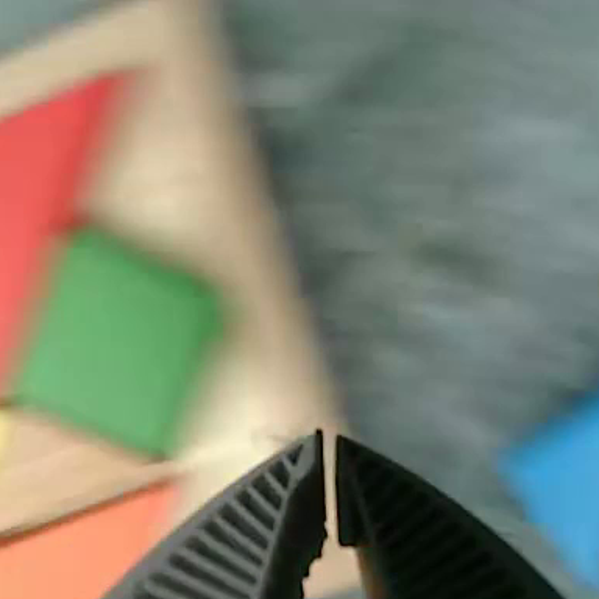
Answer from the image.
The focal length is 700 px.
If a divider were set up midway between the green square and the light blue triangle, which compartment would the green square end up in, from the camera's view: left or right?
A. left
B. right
A
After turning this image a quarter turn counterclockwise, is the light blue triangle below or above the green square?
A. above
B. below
A
